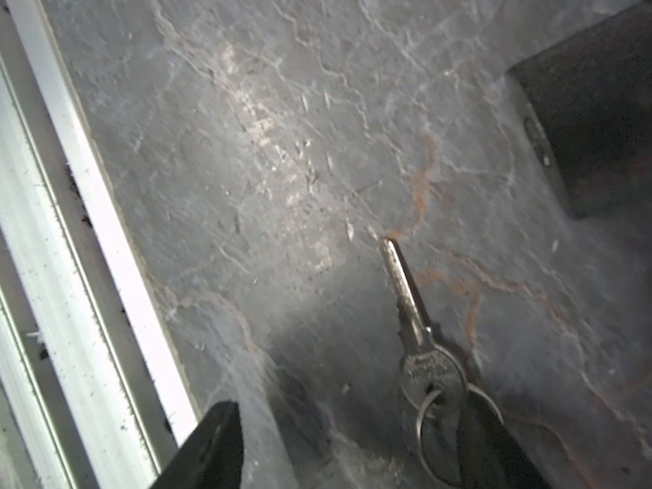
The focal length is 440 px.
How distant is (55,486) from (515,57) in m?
0.170

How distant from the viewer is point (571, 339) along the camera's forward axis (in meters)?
0.098

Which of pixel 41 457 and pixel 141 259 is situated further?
pixel 41 457

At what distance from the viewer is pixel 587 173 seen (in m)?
0.080

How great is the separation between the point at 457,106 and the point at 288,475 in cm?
9.7

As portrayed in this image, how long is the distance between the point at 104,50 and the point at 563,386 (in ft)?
0.457

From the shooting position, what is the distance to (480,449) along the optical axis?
84 mm

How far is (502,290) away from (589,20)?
5.9cm

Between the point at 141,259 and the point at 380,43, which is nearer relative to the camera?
the point at 380,43

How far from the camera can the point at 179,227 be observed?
0.119 m

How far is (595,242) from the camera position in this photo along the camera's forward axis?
0.093 meters

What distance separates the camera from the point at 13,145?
130mm

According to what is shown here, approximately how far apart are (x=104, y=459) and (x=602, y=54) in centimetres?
16.0

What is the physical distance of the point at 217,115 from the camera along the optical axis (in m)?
0.111

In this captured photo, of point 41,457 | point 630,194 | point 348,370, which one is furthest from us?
point 41,457

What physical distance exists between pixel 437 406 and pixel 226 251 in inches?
2.49

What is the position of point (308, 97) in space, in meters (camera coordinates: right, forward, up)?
(-0.004, 0.104, 0.034)

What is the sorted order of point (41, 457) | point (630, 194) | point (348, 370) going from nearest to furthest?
point (630, 194) < point (348, 370) < point (41, 457)

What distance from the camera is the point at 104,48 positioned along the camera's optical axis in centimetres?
11.6

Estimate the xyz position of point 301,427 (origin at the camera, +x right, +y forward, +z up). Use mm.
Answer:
(-6, 119, -43)

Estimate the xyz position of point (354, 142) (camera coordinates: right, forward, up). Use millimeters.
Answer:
(7, 103, 23)

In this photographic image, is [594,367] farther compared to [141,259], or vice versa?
[141,259]

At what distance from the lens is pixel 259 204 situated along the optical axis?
0.367 ft
